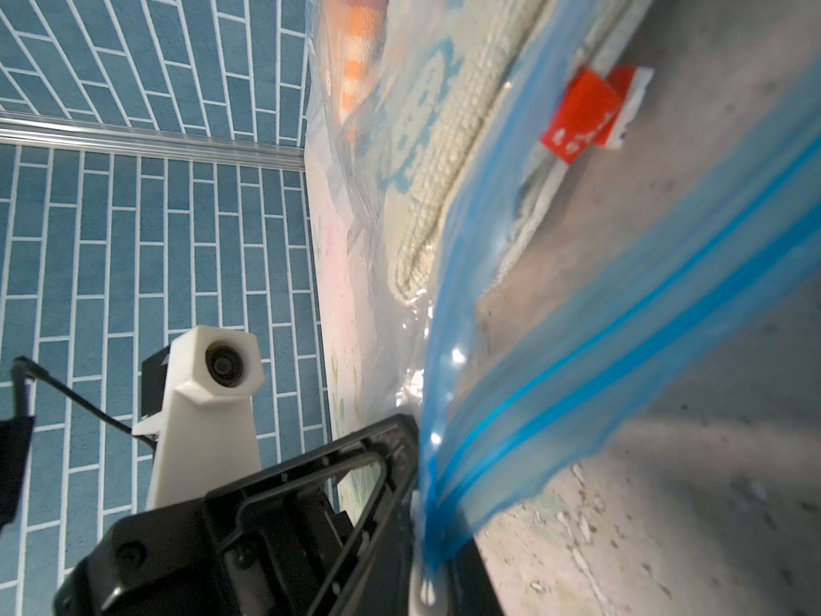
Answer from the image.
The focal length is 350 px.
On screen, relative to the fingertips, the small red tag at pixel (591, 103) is higher.
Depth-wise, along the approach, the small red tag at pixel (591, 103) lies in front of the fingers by 2.7 centimeters.
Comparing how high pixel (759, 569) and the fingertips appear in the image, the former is lower.
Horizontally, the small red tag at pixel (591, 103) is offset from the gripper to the right.
